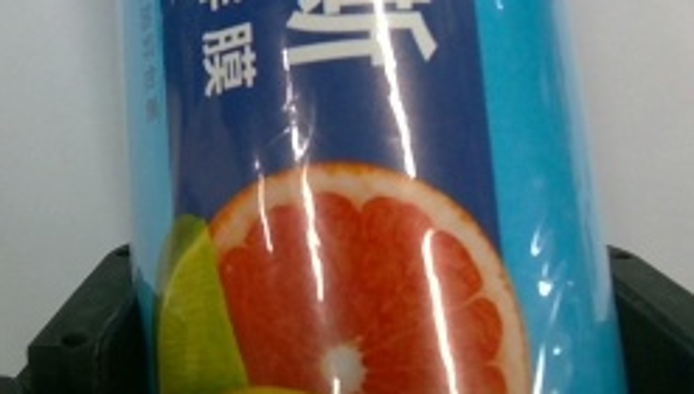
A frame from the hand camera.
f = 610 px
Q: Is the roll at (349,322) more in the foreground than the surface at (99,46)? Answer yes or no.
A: yes
